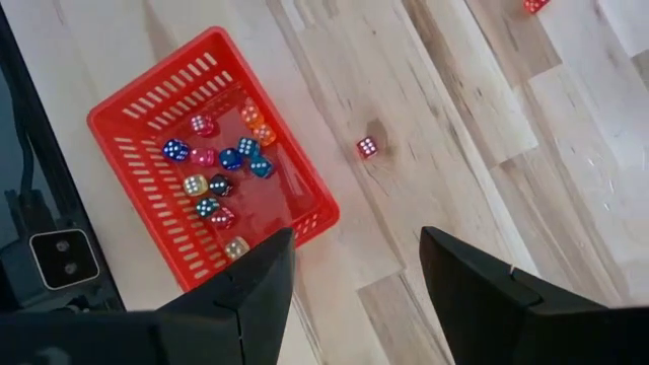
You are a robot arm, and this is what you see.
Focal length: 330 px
Question: Across the image, toward the basket at (x=204, y=81), which way does the red die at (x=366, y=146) need to go? Left or right?
Answer: left

Question: With the basket at (x=204, y=81) as the reference, is the red die down or up on screen?
Answer: down

Question: When the red die is moved to the dice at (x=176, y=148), does it go right or left in the photo?
Answer: left

Question: Relative to where the dice is in the frame, is the basket at (x=204, y=81) up or down?
Answer: up

